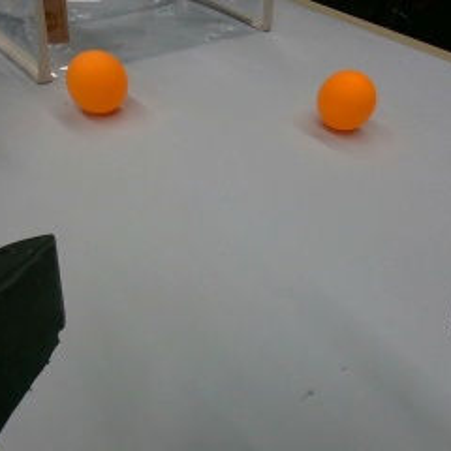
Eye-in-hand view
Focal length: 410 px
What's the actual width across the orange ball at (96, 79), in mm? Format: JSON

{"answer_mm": 38}

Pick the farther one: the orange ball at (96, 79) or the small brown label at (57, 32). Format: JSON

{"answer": "small brown label"}

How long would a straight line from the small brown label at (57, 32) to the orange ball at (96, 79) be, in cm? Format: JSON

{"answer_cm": 8}

